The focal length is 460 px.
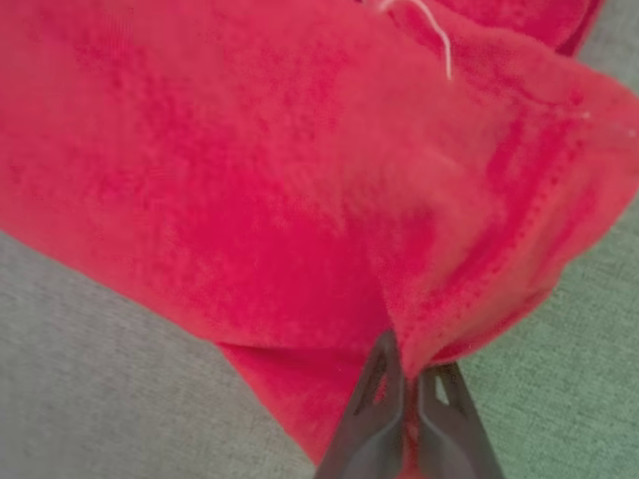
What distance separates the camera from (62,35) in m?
0.119

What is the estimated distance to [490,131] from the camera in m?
0.091

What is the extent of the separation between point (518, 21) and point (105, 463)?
16.2 centimetres

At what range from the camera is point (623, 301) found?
9.8 centimetres

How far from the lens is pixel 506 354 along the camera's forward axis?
0.107 meters

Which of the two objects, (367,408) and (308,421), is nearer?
(367,408)

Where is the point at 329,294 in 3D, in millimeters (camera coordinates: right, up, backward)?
(3, -13, -108)

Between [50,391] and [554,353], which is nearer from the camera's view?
[554,353]

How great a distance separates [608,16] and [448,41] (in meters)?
0.040

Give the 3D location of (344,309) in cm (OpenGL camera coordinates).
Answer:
(0.6, -1.6, -10.7)

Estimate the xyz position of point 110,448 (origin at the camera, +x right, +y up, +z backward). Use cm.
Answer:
(-6.1, -6.2, -14.5)

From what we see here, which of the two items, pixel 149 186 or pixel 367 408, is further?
pixel 149 186

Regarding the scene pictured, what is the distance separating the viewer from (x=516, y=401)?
0.354ft

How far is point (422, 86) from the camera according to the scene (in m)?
0.093

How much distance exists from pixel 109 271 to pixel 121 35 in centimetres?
5.6

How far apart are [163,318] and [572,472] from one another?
11.5 centimetres

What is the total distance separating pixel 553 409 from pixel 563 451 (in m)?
0.012

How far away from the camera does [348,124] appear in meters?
0.099

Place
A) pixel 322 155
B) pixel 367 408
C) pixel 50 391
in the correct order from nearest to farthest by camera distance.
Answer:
pixel 367 408
pixel 322 155
pixel 50 391

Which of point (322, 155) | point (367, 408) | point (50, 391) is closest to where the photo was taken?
point (367, 408)

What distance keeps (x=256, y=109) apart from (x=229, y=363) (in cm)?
6.7

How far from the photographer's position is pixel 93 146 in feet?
0.402

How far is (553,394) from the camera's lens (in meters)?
0.105
